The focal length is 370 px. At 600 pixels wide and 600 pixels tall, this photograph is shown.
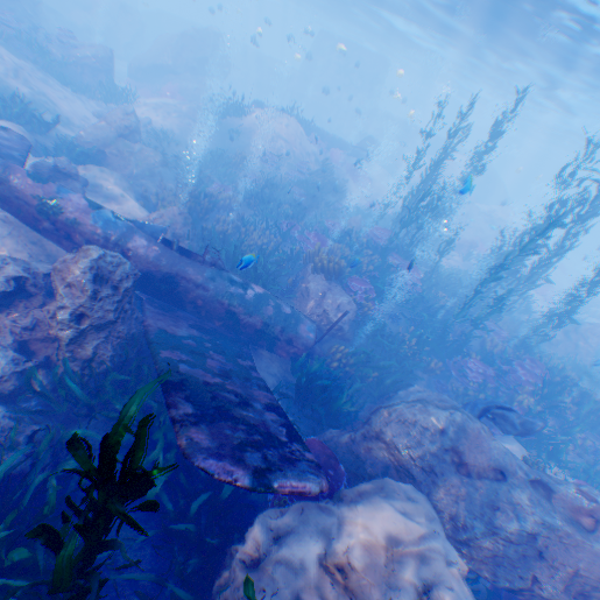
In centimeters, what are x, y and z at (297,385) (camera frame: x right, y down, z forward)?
(-9, 200, 872)

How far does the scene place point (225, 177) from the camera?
1973 centimetres

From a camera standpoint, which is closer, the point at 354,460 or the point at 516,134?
the point at 354,460

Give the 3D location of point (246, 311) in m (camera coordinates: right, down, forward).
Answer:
(-1.40, 0.30, 9.38)

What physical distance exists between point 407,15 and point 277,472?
3644 centimetres

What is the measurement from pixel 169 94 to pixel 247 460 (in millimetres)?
28574

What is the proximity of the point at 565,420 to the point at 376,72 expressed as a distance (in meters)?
43.5

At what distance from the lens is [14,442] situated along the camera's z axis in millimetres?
5293

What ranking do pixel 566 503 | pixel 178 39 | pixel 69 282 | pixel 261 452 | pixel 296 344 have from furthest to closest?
pixel 178 39 → pixel 296 344 → pixel 566 503 → pixel 69 282 → pixel 261 452

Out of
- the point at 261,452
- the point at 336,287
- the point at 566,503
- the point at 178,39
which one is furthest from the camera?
the point at 178,39

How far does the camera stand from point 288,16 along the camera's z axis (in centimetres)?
6697

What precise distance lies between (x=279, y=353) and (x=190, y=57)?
29.4m

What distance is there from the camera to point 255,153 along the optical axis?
21564 millimetres

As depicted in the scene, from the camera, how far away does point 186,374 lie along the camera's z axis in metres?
6.05

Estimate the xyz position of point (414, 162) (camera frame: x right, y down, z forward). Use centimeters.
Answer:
(512, -626, 1760)

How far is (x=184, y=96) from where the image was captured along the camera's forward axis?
26.9 m

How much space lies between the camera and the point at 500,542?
686cm

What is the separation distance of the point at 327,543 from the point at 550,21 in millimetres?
24867

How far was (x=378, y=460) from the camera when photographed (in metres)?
7.45

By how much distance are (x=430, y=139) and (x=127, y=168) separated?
3906cm

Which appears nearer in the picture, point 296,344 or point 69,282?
point 69,282

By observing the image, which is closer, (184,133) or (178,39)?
(184,133)

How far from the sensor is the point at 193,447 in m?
4.12
